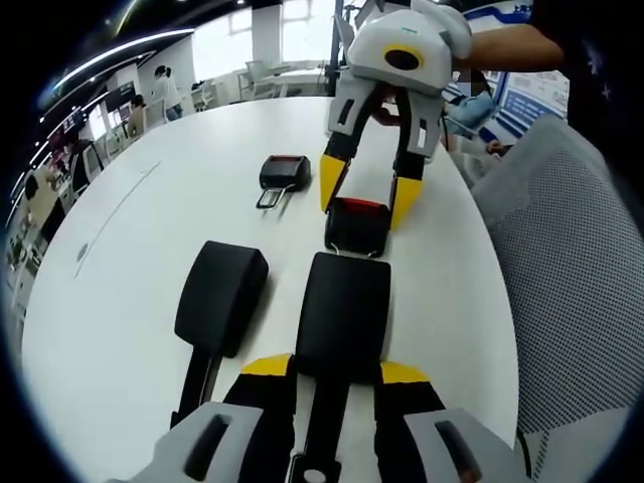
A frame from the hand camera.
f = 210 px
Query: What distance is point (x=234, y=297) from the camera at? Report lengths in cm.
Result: ~12.6 cm
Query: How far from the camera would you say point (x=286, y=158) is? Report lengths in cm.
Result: ~22.4 cm
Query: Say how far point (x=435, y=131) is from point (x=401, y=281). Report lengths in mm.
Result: ~135 mm
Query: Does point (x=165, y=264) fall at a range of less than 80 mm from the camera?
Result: No
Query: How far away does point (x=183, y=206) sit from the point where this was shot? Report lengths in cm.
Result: ~22.3 cm
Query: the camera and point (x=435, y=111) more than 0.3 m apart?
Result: No
